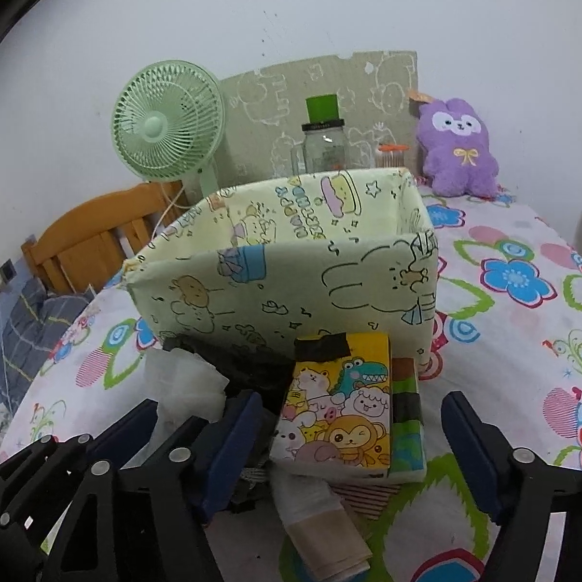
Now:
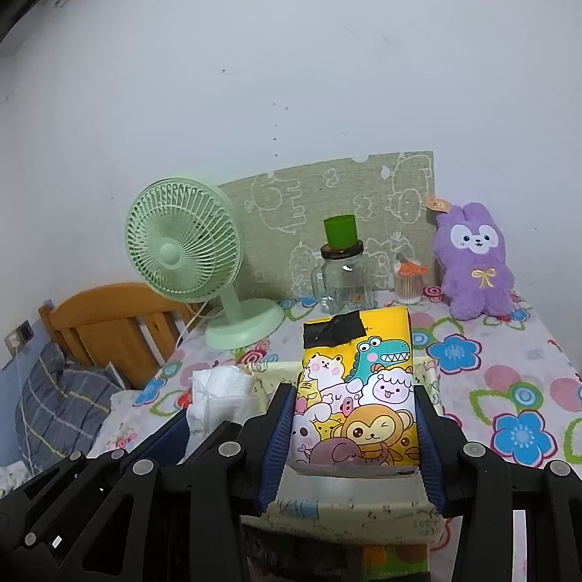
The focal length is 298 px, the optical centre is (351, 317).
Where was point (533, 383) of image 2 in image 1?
[521, 242]
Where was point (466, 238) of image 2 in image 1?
[448, 122]
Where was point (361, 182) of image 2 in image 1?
[345, 76]
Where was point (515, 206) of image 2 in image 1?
[499, 108]
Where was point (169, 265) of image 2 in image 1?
[151, 138]
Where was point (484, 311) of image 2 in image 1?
[467, 191]
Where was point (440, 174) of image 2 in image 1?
[423, 72]
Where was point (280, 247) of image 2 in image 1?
[262, 138]
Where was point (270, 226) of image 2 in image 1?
[254, 119]
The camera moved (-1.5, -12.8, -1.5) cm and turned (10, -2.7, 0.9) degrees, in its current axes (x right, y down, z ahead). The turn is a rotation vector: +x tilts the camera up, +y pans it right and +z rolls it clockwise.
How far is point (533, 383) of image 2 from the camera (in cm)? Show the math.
Match in image 1: (521, 242)
Lens distortion: too large to triangulate
Depth by eye ≈ 33.4 cm
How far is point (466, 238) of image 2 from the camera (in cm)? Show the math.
Match in image 1: (448, 122)
Lens distortion: too large to triangulate
Depth by eye ≈ 47.7 cm
